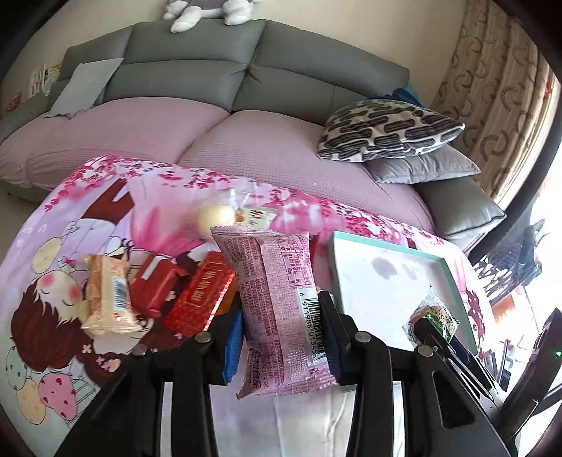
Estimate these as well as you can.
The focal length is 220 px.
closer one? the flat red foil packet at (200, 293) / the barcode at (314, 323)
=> the barcode
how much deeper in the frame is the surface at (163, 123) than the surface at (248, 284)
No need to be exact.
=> 44 cm
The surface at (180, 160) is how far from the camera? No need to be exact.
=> 46 cm
